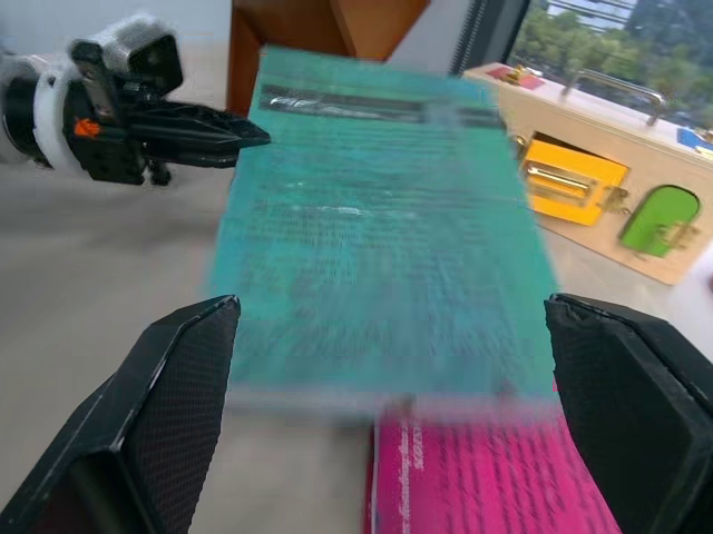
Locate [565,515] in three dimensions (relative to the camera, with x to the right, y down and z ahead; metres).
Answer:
(0.100, 0.117, 0.204)

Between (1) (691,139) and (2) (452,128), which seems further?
(1) (691,139)

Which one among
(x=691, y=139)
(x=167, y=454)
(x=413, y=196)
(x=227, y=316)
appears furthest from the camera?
(x=691, y=139)

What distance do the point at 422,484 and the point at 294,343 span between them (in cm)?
9.2

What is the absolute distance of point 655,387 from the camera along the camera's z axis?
6.3cm

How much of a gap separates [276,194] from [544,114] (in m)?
0.327

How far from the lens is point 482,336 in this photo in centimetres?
20.0

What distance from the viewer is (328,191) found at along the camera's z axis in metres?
0.217

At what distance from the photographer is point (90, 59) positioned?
205 millimetres

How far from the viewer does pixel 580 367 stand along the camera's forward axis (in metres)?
0.084

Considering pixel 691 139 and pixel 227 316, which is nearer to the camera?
pixel 227 316

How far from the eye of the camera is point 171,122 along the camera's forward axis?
241 millimetres

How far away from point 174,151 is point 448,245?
0.541 feet

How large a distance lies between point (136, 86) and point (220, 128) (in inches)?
2.02

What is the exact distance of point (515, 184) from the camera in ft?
0.815

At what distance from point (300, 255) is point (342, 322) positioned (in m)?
0.036

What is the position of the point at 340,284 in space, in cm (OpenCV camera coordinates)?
(-0.5, 0.7, 18.6)

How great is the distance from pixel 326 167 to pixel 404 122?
0.068m

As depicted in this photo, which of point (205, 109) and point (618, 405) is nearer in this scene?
point (618, 405)

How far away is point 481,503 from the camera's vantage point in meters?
0.201

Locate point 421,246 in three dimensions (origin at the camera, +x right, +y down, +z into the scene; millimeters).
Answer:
(33, -10, 207)

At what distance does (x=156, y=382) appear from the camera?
64mm

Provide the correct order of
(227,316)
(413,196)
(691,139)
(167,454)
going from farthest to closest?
(691,139) → (413,196) → (227,316) → (167,454)
